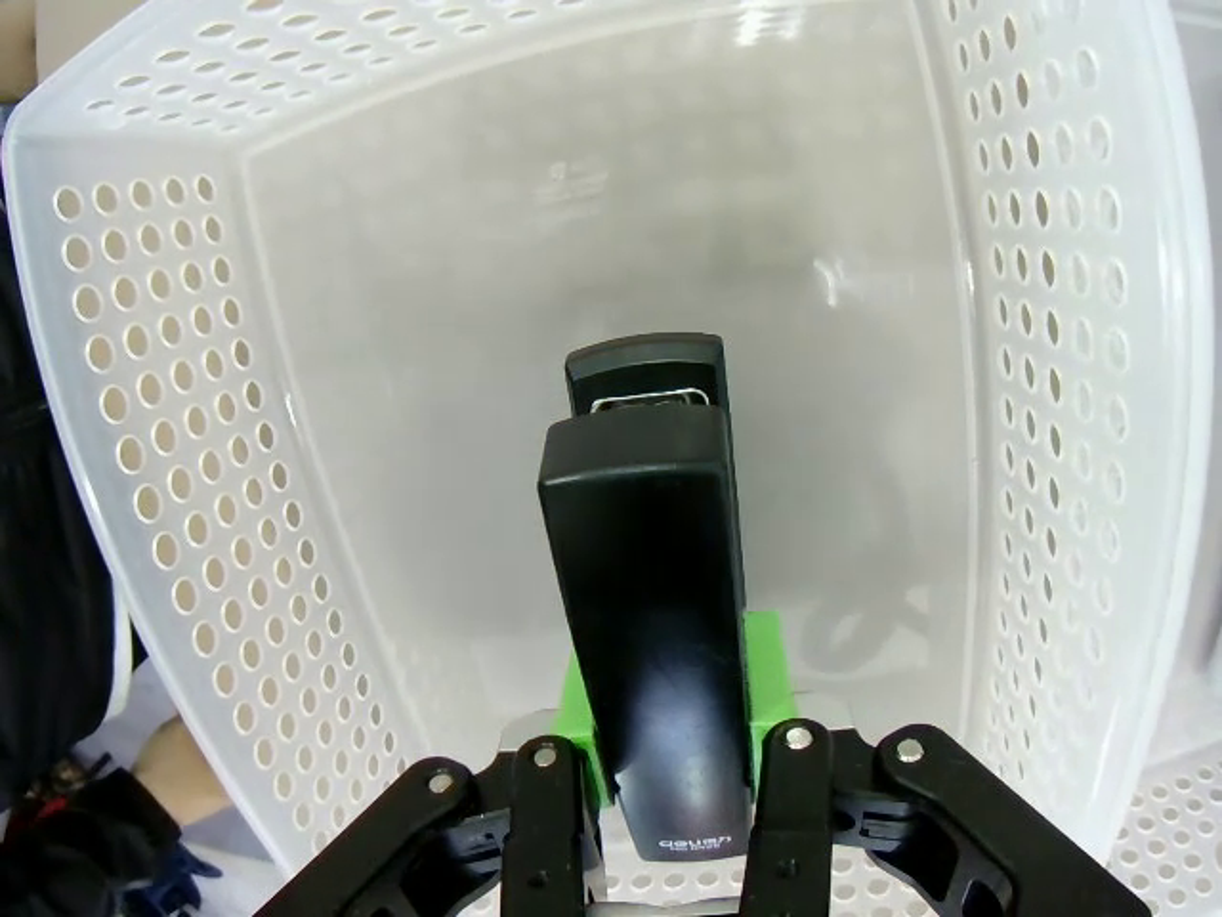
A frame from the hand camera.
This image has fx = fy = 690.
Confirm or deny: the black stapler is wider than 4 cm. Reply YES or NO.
NO
